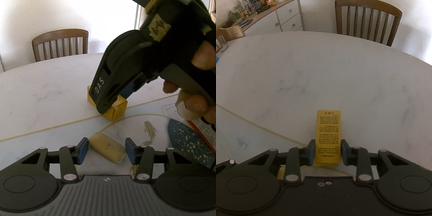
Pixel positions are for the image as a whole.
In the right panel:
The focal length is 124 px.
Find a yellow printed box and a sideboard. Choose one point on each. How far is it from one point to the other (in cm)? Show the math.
Yellow printed box: at (328, 132), depth ≈ 14.1 cm
Sideboard: at (273, 18), depth ≈ 53.3 cm
Gap in the image plane ≈ 69.2 cm
Depth gap = 53.3 − 14.1 = 39.2 cm
Total distance = √(gap in the image plane² + depth gap²) = √(69.2² + 39.2²) = 79.5 cm
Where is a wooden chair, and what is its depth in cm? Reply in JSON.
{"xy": [370, 22], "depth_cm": 67.1}
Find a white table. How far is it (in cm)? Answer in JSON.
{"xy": [331, 75], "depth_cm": 23.6}
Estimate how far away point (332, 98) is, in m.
0.212
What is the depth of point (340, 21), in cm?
69.8
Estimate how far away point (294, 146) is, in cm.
17.9
